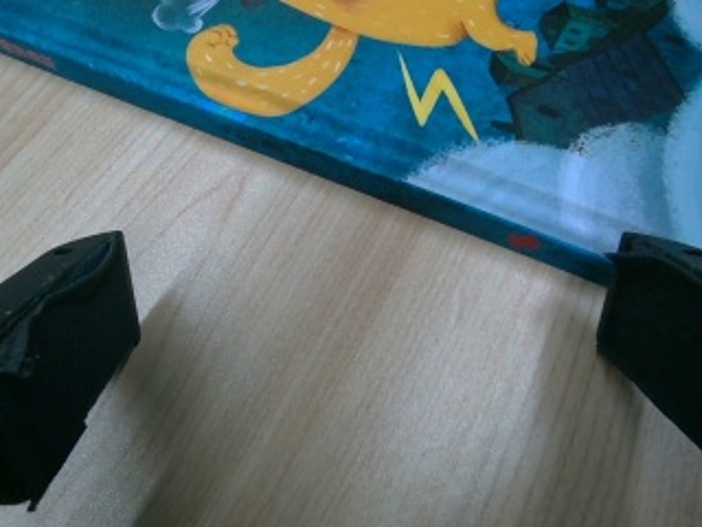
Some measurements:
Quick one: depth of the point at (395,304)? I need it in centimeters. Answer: 10 centimeters.
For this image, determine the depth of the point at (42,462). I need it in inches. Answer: 2 inches.
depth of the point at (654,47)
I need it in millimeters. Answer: 118 millimeters.
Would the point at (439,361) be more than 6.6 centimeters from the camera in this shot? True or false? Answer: True.
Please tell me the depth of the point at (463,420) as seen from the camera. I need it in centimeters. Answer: 10 centimeters.
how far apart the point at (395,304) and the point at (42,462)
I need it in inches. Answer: 3 inches.
